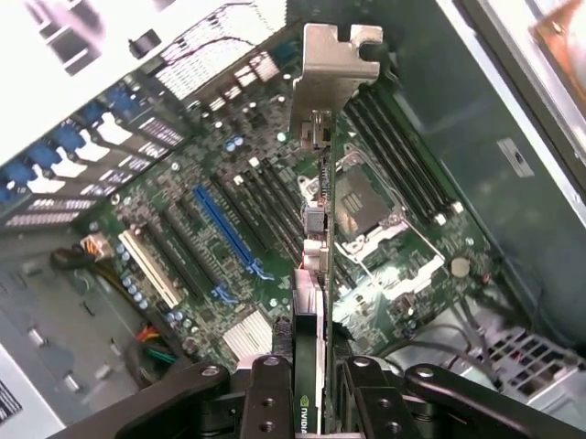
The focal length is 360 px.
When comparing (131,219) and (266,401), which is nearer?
(266,401)

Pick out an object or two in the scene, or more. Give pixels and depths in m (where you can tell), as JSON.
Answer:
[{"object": "processor socket", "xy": [362, 206], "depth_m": 0.354}, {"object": "gpu", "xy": [316, 275]}]

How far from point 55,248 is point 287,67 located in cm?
26.7

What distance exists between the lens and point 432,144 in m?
0.343

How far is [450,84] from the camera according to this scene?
0.252 meters

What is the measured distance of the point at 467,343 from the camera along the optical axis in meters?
0.377

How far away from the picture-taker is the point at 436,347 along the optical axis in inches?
12.73

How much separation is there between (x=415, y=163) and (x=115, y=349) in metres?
0.319

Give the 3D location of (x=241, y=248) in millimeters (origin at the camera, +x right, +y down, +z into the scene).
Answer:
(-49, 24, 346)

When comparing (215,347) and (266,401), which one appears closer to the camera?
(266,401)

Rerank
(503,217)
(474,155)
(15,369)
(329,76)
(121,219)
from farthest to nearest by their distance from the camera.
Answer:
1. (121,219)
2. (503,217)
3. (474,155)
4. (15,369)
5. (329,76)

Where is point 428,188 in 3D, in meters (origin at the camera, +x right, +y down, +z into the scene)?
(0.133, -0.034, 0.352)

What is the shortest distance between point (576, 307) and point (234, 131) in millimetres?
333

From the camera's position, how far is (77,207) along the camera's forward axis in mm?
322

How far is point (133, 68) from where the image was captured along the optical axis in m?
0.200

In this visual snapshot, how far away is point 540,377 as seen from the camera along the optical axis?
0.301 metres

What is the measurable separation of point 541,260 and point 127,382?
1.148 feet

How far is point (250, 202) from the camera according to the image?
0.352 meters
